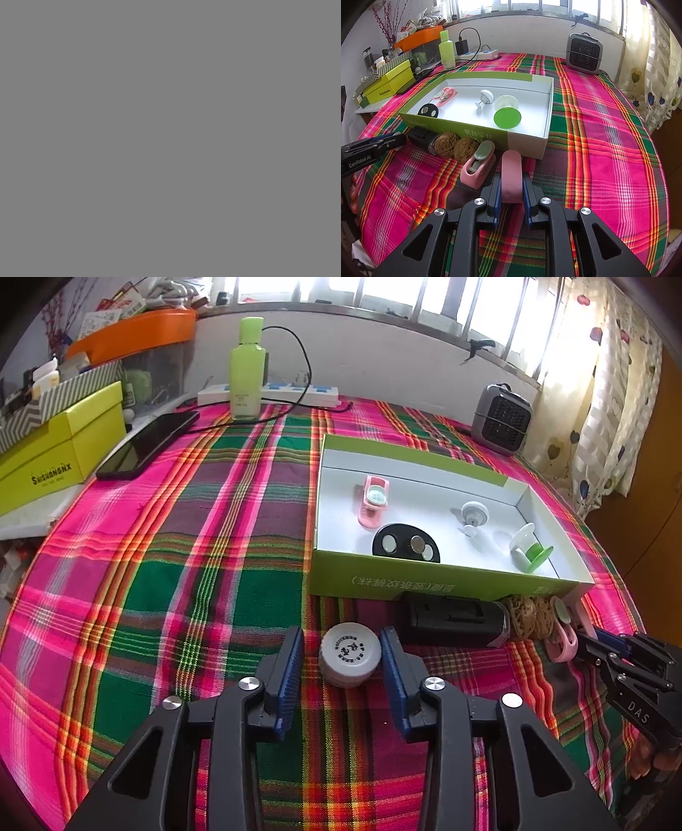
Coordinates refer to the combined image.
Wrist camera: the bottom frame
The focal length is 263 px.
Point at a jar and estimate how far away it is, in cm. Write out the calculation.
Location: (351, 654)
Edges: (340, 688), (358, 622)
Size in pixels = sqrt((358 - 340)**2 + (688 - 622)**2) = 68 px
Physical size ~ 3.1 cm
Depth = focal length * physical size / size in pixels = 263 * 3.1 / 68 = 12.0 cm
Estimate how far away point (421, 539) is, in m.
0.147
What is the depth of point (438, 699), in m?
0.070
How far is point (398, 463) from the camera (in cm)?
23.3
